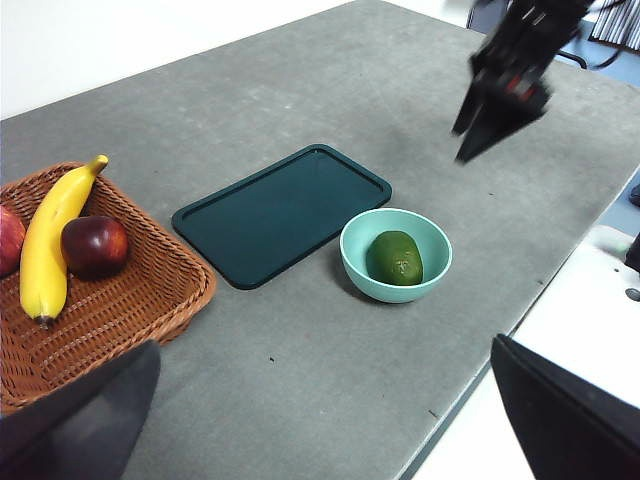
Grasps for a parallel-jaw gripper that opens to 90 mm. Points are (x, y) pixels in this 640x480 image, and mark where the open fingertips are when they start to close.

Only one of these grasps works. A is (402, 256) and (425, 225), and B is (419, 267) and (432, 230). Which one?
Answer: A

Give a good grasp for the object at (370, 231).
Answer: [[330, 251], [387, 263]]

